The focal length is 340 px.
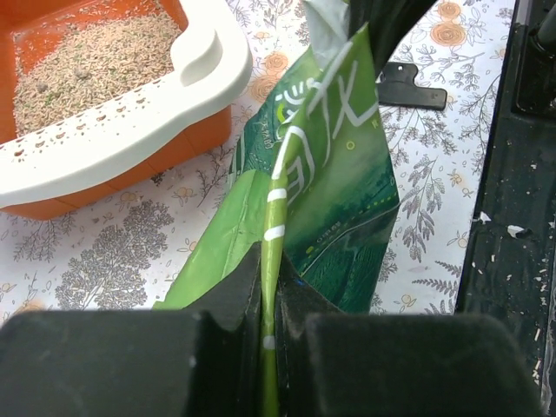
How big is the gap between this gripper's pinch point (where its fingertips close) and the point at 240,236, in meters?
0.023

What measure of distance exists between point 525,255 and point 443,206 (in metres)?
0.077

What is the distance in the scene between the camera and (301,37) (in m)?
0.415

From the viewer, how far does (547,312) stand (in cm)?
27.2

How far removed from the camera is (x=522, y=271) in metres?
0.287

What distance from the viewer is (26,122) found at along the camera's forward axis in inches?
15.00

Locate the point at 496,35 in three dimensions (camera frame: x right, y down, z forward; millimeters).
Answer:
(259, -203, 387)

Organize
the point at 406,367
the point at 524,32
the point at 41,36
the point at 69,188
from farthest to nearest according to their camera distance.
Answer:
the point at 41,36, the point at 524,32, the point at 69,188, the point at 406,367

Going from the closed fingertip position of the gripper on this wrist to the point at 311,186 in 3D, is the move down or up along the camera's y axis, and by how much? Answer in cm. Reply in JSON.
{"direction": "up", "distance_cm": 2.9}

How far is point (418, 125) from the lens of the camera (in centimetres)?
35.0

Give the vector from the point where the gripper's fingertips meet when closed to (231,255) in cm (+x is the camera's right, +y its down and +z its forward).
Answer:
(-1.8, 0.3, 1.4)

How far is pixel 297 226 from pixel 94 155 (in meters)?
0.168

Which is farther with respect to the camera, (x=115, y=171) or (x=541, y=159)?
(x=541, y=159)

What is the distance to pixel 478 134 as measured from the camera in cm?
33.9

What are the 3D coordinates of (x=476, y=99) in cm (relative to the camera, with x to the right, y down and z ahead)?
(21.7, -11.9, 35.6)

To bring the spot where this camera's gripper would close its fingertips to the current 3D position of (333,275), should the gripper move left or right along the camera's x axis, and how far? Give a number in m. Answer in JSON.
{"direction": "right", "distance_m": 0.036}

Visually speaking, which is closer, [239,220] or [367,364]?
[367,364]

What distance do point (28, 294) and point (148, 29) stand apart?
335 mm

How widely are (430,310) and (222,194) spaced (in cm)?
21.4

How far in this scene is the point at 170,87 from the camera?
0.255 metres

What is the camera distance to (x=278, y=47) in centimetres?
41.1

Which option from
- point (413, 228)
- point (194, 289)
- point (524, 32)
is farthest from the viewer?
point (524, 32)

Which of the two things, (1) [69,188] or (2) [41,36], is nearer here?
(1) [69,188]

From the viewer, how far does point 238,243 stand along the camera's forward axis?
0.541 feet

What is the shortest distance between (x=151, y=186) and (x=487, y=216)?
1.070 ft

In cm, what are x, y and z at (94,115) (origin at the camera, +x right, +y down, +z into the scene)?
(-13.4, -7.3, 25.5)

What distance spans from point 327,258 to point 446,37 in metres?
0.357
